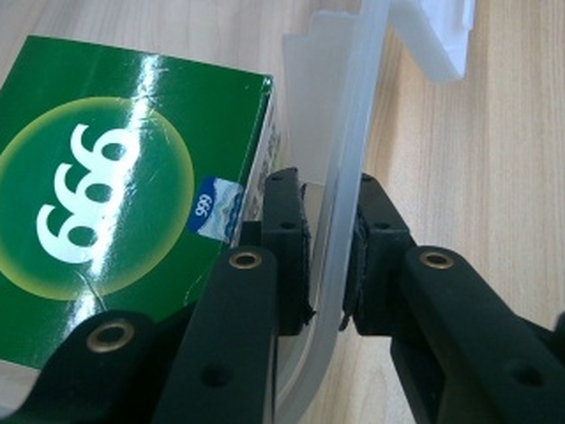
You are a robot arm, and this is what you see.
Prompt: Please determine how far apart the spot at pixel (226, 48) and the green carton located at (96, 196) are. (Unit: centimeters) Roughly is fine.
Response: ~10 cm

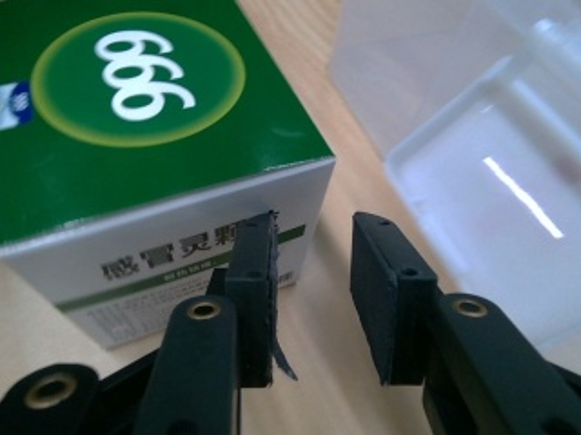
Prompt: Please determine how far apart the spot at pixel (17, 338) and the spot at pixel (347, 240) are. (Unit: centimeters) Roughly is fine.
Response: ~13 cm

